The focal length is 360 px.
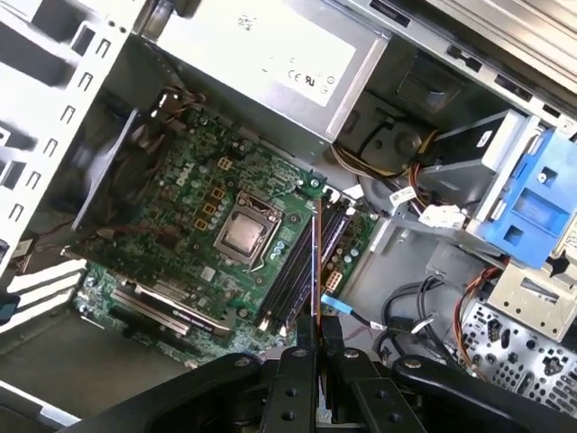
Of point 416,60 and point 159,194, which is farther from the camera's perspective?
point 159,194

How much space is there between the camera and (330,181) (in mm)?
385

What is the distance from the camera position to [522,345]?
0.319 m

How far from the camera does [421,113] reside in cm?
35.5

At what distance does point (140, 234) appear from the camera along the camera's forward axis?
37.2cm

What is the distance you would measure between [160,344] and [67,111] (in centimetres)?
26.1

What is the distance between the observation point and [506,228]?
22.8 cm

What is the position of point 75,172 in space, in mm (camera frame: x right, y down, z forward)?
(-137, -31, 227)

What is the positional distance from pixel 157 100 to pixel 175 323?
217mm

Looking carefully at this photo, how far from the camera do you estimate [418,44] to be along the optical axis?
22.1 cm

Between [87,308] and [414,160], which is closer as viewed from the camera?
[414,160]

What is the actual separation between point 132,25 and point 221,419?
0.215 m

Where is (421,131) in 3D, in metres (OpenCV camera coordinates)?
(0.144, -0.097, 0.385)

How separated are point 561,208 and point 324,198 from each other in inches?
7.79

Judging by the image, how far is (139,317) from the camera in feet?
1.224

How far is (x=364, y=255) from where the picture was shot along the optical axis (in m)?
0.392

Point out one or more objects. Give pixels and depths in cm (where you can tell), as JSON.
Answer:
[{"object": "blue drive bracket", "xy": [533, 198], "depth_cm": 23.2}, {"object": "ram", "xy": [316, 262]}, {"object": "motherboard", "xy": [172, 198], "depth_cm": 37.1}, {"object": "processor socket", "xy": [241, 232], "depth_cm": 37.1}, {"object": "power supply", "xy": [270, 53], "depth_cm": 22.6}]

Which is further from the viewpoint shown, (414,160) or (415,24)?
(414,160)
